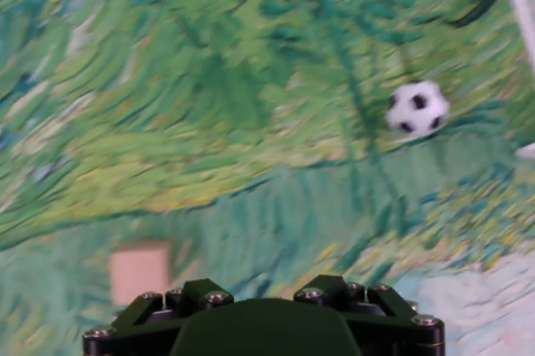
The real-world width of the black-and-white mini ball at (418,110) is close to 4 centimeters.
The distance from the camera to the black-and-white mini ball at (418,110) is 33 centimeters.
